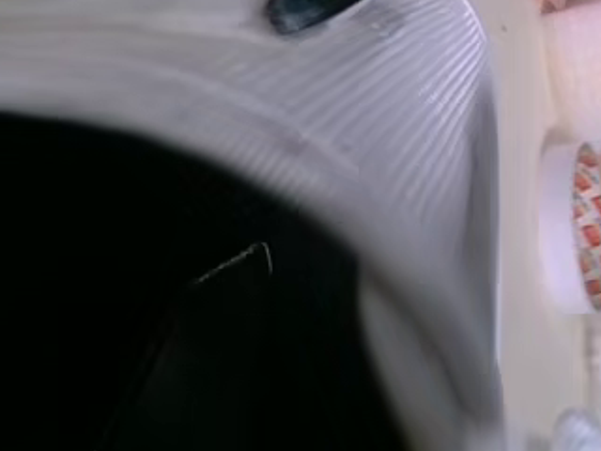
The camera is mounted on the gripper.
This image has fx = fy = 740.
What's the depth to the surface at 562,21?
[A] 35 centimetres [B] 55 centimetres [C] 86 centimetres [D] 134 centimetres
A
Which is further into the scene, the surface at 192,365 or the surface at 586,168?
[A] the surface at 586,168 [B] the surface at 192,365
A
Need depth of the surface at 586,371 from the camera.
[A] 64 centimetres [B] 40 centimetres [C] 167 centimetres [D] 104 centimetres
B
